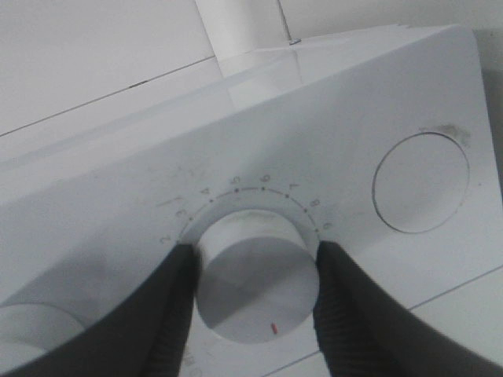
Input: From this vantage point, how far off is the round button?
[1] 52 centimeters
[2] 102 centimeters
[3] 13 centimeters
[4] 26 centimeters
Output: 3
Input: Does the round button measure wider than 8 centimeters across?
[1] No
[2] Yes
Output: 1
